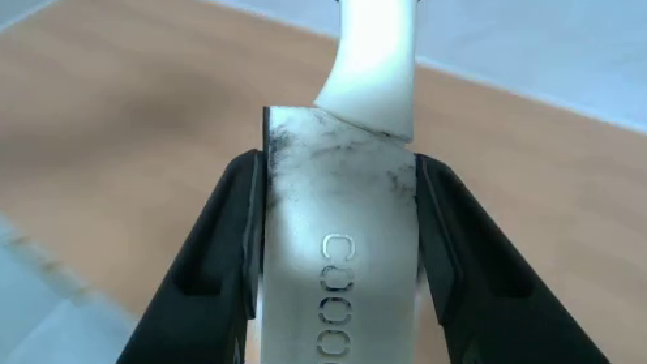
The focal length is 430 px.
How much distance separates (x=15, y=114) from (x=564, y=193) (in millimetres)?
864

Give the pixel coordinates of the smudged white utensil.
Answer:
(341, 244)

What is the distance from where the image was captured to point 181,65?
77.4 cm

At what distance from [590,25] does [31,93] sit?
0.88 metres

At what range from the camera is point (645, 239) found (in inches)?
19.82

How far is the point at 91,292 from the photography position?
0.48m

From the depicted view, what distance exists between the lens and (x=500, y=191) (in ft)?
1.81

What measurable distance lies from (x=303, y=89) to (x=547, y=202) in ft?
1.29

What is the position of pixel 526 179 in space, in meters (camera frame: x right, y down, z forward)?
(0.264, -0.004, 0.565)

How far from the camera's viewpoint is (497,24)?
1.860ft

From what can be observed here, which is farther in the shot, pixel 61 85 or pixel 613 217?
pixel 61 85

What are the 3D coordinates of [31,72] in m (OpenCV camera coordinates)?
(-0.562, -0.212, 0.793)

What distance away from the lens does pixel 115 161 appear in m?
0.62

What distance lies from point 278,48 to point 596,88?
501 mm

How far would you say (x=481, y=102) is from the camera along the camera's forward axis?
2.112 ft

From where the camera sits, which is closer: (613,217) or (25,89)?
(613,217)

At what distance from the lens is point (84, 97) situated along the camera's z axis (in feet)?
2.39
